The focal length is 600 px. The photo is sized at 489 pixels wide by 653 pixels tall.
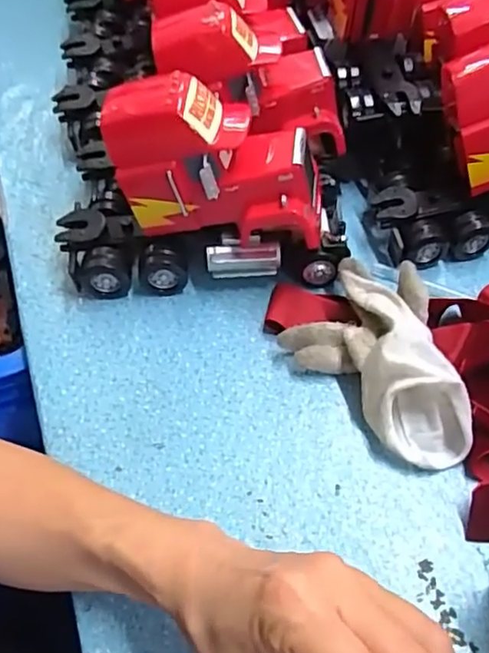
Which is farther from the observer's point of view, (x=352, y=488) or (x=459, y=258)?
(x=459, y=258)

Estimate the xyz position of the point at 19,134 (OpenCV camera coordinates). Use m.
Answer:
(-0.184, -0.154, 0.543)

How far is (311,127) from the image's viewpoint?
44.2cm

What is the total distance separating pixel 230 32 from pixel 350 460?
28.4 cm

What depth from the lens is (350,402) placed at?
37.9cm

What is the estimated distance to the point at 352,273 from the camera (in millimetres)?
397

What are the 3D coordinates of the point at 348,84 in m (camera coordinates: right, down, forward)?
(0.082, -0.181, 0.480)

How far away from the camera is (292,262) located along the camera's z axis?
436 mm

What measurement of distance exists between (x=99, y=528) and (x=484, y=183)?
337mm

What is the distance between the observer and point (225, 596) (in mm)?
218

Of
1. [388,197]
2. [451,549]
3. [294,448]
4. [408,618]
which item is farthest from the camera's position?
[388,197]

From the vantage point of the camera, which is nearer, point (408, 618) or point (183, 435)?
point (408, 618)

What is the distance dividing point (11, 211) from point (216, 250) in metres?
0.18

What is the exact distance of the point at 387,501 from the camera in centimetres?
33.6

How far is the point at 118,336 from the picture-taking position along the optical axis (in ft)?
1.37

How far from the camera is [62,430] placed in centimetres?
37.4

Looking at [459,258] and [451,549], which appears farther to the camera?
[459,258]

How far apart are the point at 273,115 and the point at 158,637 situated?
1.126 ft

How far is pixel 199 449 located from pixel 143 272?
132mm

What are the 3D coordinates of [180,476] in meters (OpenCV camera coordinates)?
(-0.037, 0.091, 0.353)

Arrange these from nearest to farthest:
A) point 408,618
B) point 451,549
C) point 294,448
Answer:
1. point 408,618
2. point 451,549
3. point 294,448

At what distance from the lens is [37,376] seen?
399 mm

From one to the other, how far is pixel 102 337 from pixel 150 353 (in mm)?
35
